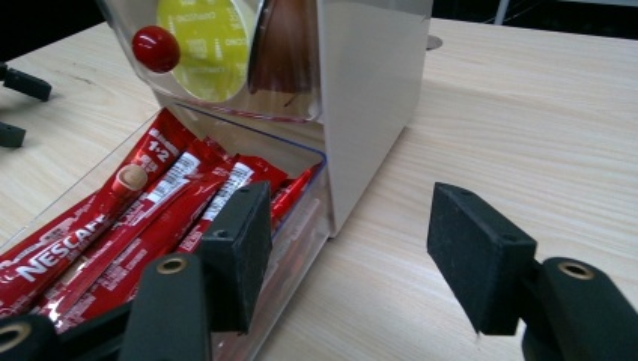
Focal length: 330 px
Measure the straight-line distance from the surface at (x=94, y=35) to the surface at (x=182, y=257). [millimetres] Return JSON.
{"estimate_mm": 638}
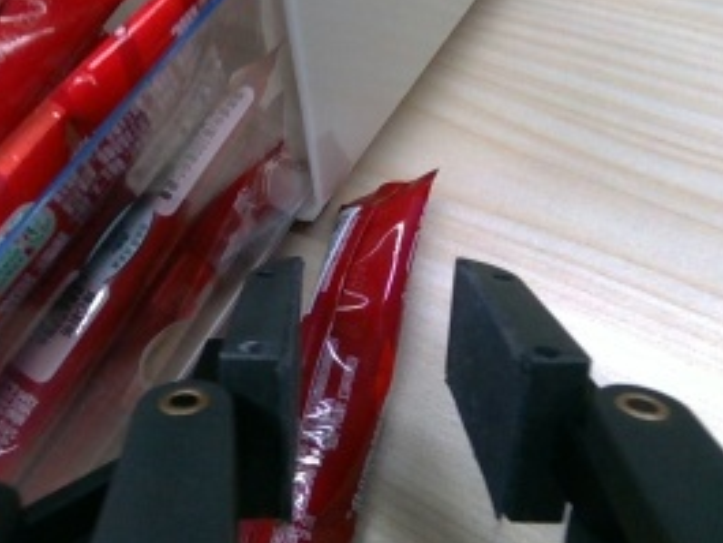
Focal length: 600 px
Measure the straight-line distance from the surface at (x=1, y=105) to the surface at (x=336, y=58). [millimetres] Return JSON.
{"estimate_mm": 56}
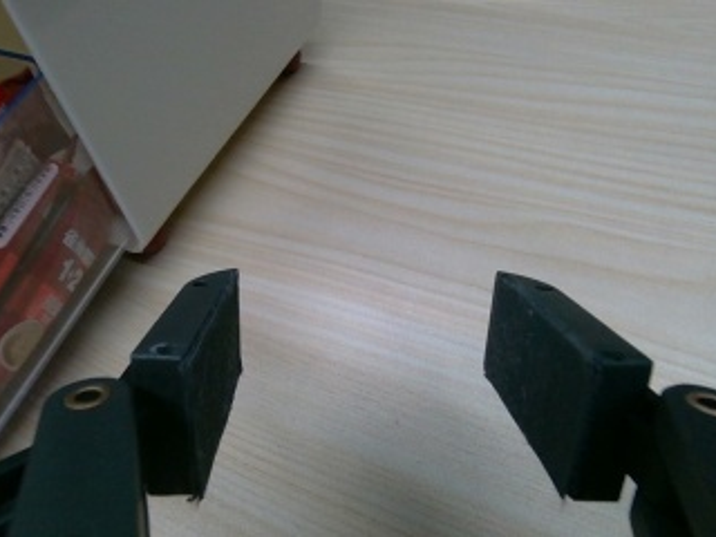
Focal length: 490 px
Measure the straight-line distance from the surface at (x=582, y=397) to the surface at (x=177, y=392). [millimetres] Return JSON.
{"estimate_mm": 57}
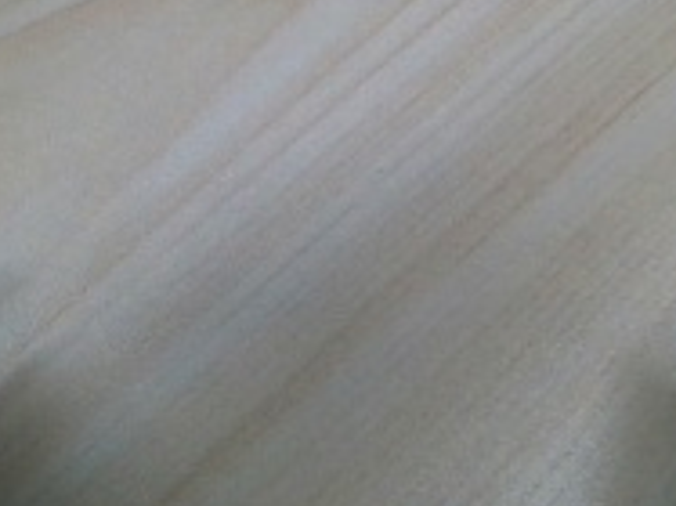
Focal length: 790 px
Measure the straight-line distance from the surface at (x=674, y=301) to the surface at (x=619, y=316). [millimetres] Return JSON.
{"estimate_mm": 8}
